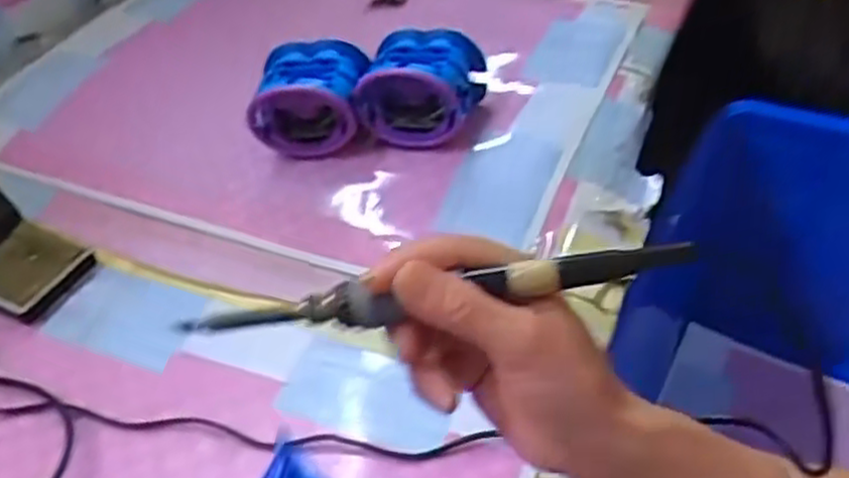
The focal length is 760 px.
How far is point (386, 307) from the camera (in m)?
0.30
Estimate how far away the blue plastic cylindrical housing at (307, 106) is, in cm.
59.6
